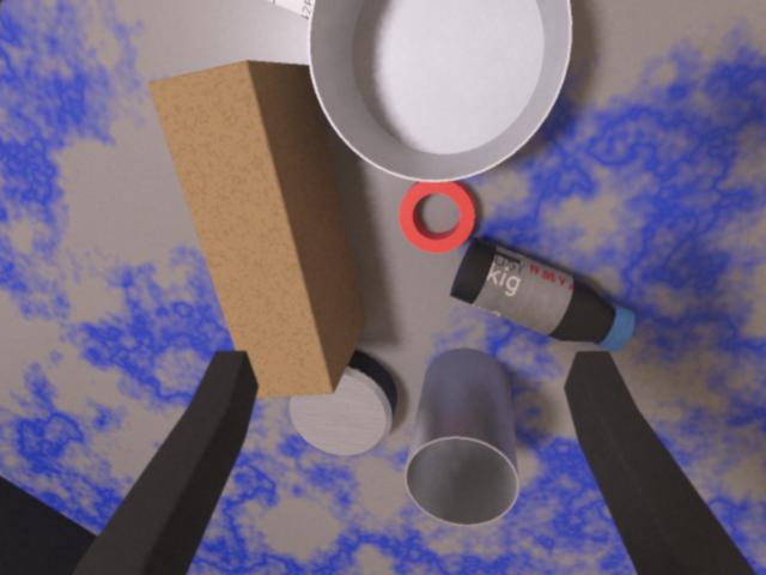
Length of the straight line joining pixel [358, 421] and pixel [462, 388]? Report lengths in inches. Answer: 3.8 inches
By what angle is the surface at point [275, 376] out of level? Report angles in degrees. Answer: 0 deg
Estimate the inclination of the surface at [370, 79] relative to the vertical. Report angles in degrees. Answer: 90 deg
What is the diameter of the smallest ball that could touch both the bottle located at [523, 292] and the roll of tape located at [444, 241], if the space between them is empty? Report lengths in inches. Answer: 0.2 inches
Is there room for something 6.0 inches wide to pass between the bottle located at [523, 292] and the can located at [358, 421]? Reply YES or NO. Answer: NO
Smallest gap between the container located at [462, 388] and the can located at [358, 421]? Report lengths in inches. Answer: 0.8 inches
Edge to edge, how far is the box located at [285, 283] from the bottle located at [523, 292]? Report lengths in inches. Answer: 2.8 inches
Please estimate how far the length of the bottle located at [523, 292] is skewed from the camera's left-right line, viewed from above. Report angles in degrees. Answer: 20 deg
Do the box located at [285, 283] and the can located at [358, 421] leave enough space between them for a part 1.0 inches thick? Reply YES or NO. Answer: NO
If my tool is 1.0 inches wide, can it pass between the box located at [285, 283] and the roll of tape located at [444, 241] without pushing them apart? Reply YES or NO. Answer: YES
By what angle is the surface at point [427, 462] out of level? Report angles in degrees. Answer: 90 deg
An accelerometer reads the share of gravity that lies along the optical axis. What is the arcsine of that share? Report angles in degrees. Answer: 65 deg
